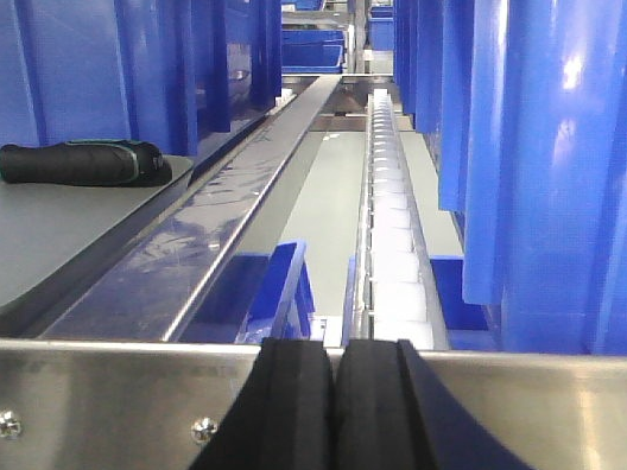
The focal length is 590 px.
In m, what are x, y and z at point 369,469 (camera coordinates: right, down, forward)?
(0.007, 0.029, 0.075)

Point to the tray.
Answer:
(31, 235)

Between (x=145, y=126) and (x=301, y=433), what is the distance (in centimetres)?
35.8

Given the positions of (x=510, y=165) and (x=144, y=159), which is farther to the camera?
(x=144, y=159)

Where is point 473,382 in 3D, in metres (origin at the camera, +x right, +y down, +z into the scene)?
(0.042, 0.039, 0.154)

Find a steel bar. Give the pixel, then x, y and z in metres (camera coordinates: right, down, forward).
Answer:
(102, 412), at (-0.050, 0.042, 0.144)

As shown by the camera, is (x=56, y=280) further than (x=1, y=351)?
Yes

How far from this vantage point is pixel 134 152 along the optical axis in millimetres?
378

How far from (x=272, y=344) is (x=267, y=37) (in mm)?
681

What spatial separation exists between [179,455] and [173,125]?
0.299m

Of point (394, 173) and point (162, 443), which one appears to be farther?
point (394, 173)

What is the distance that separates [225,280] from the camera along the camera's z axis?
26.2 cm

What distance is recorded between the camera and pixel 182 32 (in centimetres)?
41.1

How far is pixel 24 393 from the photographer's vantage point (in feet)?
0.481

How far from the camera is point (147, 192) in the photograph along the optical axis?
36.6 centimetres

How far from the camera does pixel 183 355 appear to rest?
0.149m

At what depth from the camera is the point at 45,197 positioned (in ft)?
1.185

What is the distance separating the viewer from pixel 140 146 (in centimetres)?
38.2

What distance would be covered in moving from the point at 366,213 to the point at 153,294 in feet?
0.653
